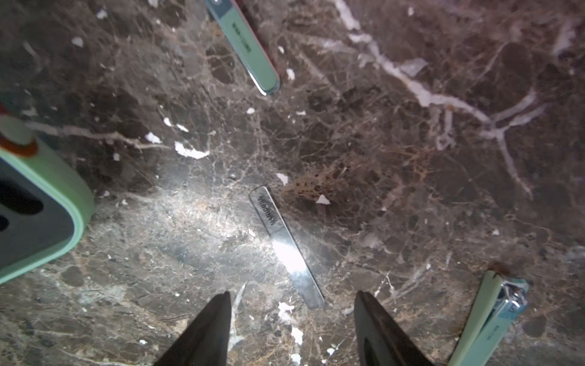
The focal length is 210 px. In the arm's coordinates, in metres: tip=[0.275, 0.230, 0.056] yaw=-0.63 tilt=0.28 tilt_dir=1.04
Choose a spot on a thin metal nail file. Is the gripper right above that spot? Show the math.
Thin metal nail file: pixel (286, 246)
Where the gripper would land: (292, 255)
Offset right in the picture ≈ -0.005 m
Offset up in the picture ≈ 0.006 m
Picture right, in the arm's axes = (cos(yaw), sin(yaw)) = (cos(-0.63), sin(-0.63)) = (0.808, -0.589)
Picture up, in the arm's axes = (-sin(yaw), cos(yaw)) = (0.589, 0.808)
Move = offset right · picture right + offset up · picture up = -0.005 · (0.808, -0.589) + 0.006 · (0.589, 0.808) = (-0.001, 0.008) m
Target = tip + move = (0.275, 0.230) + (-0.001, 0.008) = (0.274, 0.238) m
Length of the move = √((-0.001)² + 0.008²) = 0.008 m
Lined up (within 0.02 m)? 0.008 < 0.02, so yes
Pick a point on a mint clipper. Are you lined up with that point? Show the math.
Mint clipper: pixel (251, 51)
Where the gripper would land: (292, 255)
Offset right in the picture ≈ -0.022 m
Offset up in the picture ≈ 0.112 m
Picture right, in the arm's axes = (cos(yaw), sin(yaw)) = (cos(-0.63), sin(-0.63)) = (0.808, -0.589)
Picture up, in the arm's axes = (-sin(yaw), cos(yaw)) = (0.589, 0.808)
Move = offset right · picture right + offset up · picture up = -0.022 · (0.808, -0.589) + 0.112 · (0.589, 0.808) = (0.048, 0.103) m
Target = tip + move = (0.275, 0.230) + (0.048, 0.103) = (0.323, 0.333) m
Length of the move = √(0.048² + 0.103²) = 0.114 m
Lined up (within 0.02 m)? 0.114 ≥ 0.02, so no
